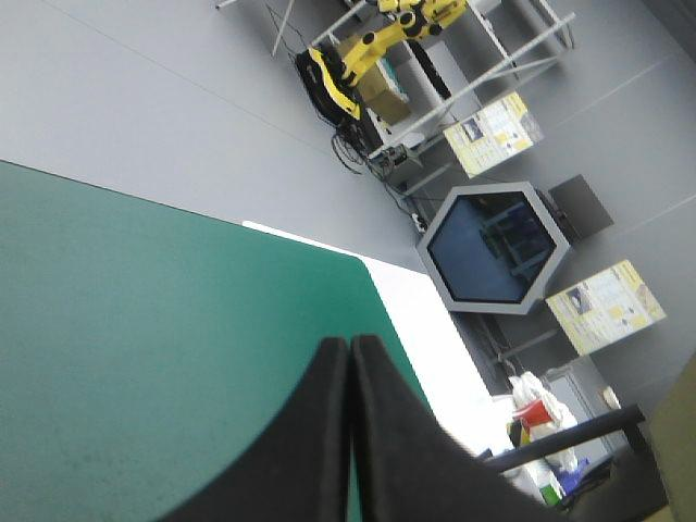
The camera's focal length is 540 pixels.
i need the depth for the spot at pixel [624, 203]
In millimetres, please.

~3632 millimetres

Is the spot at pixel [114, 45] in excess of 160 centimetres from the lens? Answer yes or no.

yes

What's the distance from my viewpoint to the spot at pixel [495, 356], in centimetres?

~390.8 centimetres

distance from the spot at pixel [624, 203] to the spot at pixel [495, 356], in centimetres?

~136.8 centimetres

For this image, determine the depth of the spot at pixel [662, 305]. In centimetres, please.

~347.5 centimetres

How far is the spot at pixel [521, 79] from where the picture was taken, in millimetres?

~4016 millimetres

